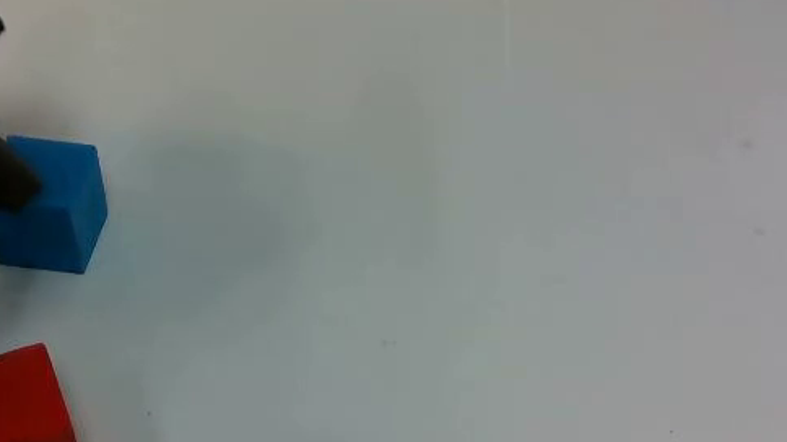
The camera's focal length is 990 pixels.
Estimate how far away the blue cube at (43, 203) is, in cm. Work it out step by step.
Actual size ≈ 6.7 cm
Endpoints: (36, 267), (52, 139)
Size in the image = √((52 − 36)² + (267 − 139)²) = 129 px
Distance = focal length × actual size / size in the image = 990 × 6.7 / 129 = 51.4 cm
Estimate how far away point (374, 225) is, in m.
0.543
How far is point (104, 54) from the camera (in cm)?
65.1
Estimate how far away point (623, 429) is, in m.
0.453
